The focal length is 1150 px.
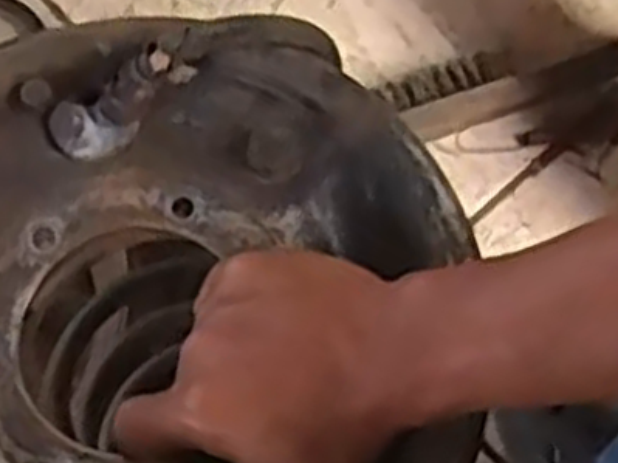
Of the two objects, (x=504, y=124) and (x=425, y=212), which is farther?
(x=504, y=124)

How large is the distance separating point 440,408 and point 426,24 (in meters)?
0.500

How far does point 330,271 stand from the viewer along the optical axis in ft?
1.416

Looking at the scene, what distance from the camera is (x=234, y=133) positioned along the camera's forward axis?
480 millimetres

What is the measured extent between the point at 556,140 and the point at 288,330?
45.4cm

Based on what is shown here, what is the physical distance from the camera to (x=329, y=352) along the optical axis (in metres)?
0.405

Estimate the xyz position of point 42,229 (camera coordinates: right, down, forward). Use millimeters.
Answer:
(-107, 0, 466)

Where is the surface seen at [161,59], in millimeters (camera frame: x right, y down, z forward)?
(-56, -65, 444)

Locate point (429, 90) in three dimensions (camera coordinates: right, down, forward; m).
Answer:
(0.084, -0.098, 0.804)

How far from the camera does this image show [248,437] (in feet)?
1.315

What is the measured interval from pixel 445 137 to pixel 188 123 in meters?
0.350

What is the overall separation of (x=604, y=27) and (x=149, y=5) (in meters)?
0.336

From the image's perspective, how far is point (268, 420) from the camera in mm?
400

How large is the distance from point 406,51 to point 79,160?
1.364 feet

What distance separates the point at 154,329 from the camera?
606mm

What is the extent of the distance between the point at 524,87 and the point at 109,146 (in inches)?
15.83

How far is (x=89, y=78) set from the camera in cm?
48.8

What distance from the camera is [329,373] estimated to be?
40.2 cm

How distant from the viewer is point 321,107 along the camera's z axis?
47.8cm
